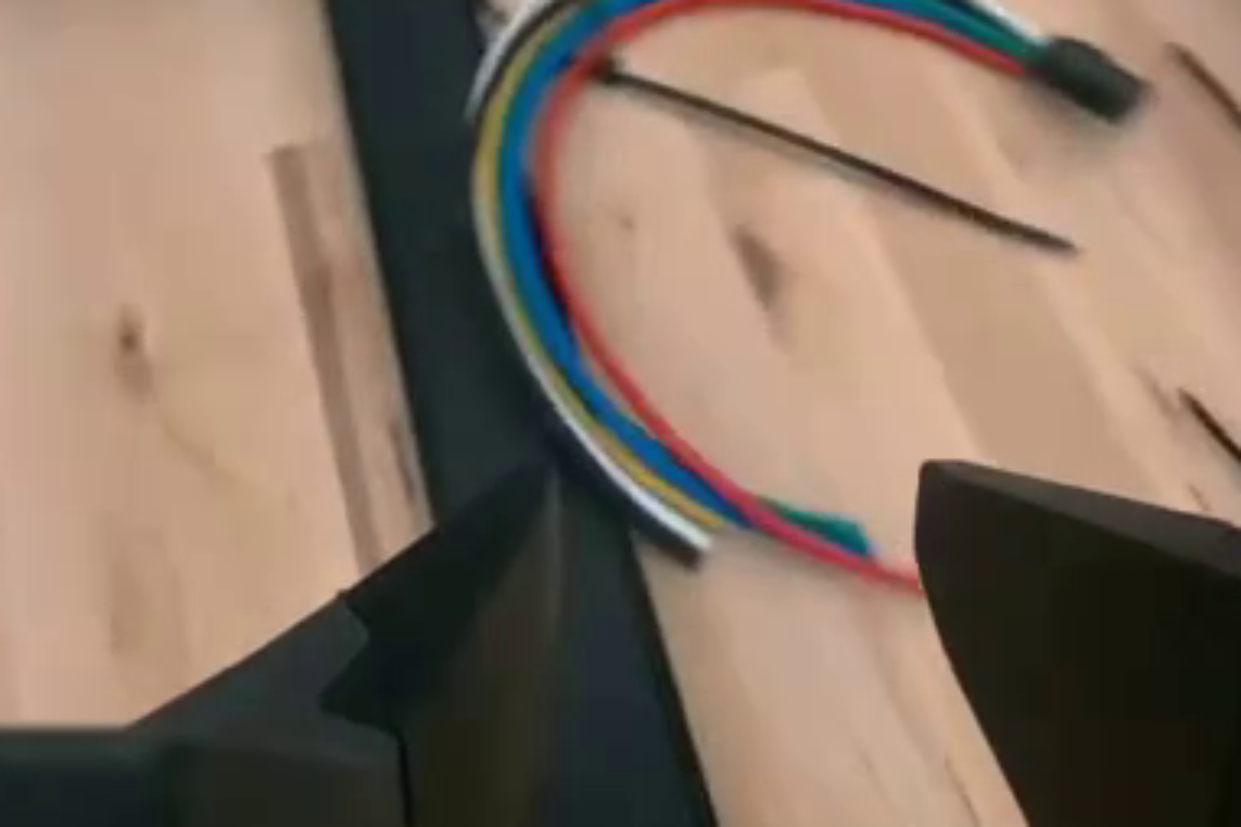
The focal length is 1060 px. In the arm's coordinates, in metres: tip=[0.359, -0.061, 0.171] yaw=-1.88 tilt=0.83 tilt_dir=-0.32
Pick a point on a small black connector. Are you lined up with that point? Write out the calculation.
Small black connector: pixel (1076, 70)
Going straight down, the gripper lands at: (669, 710)
Error right in the picture ≈ 0.137 m
Error up in the picture ≈ 0.199 m
Picture right, in the arm's axes = (cos(yaw), sin(yaw)) = (cos(-1.88), sin(-1.88)) = (-0.304, -0.953)
Picture up, in the arm's axes = (-sin(yaw), cos(yaw)) = (0.953, -0.304)
Move = error right × picture right + error up × picture up = 0.137 × (-0.304, -0.953) + 0.199 × (0.953, -0.304) = (0.148, -0.191) m
New position = tip + move = (0.359, -0.061) + (0.148, -0.191) = (0.507, -0.252) m
Distance to move = √(0.148² + (-0.191)²) = 0.242 m
Lined up (within 0.02 m)? 0.242 ≥ 0.02, so no
